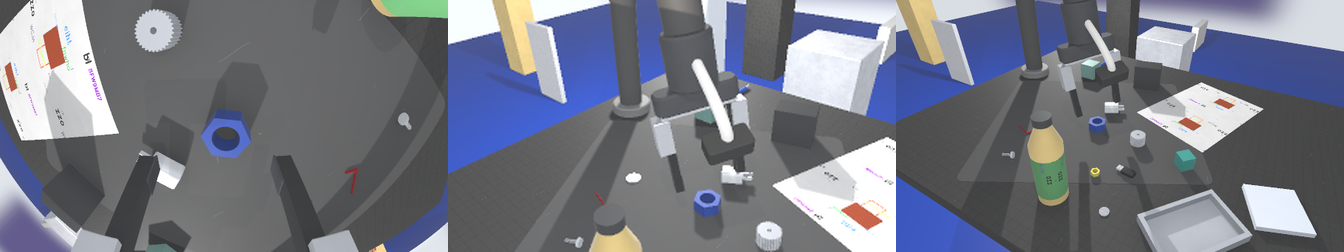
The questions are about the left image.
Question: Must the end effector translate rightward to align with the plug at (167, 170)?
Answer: nope

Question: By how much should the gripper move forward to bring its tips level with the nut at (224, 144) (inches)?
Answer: I'd say 1.7 in.

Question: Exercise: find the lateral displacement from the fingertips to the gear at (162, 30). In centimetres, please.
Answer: From here, 4.1 cm to the left.

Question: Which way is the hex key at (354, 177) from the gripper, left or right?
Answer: Hmm, right.

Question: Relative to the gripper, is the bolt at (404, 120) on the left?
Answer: nope

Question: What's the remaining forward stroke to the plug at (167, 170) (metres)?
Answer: About 0.037 m, forward only.

